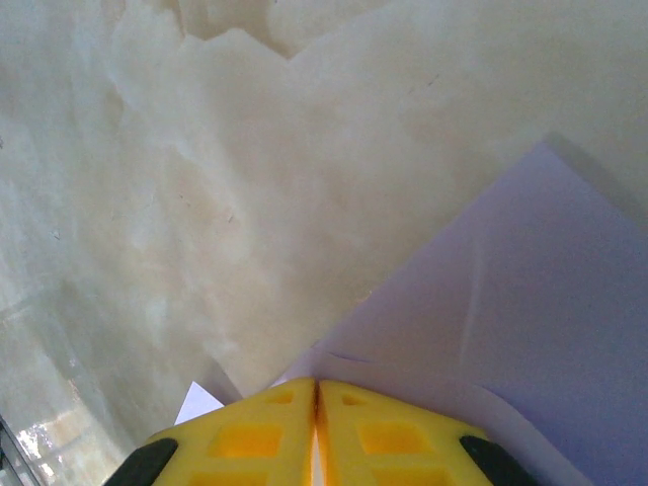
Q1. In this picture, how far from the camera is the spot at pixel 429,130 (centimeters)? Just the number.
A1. 6.7

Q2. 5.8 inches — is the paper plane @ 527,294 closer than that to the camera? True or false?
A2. True.

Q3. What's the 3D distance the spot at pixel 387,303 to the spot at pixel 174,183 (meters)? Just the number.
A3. 0.069

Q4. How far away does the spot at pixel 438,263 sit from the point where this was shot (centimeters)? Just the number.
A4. 7.1

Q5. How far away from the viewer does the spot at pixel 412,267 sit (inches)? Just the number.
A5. 2.9

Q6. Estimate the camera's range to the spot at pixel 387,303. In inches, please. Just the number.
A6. 3.1

